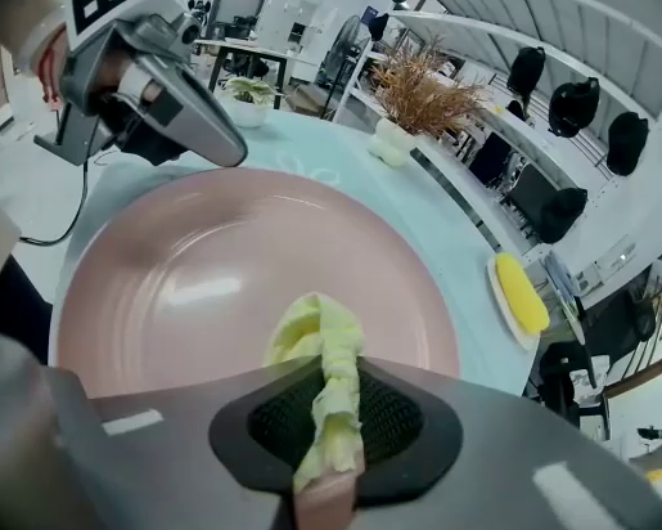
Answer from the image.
distance camera the point at 166,270 around 10.8 centimeters
i need the depth for the point at 215,215 around 13.6 centimeters
Say the depth of the point at 291,90. around 254.5 centimeters
What's farther from the viewpoint: the point at 315,94 or the point at 490,126? the point at 315,94
distance from camera to the point at 422,196? around 34.8 centimeters
In this picture, how far from the camera is the point at 408,212? around 28.4 centimeters
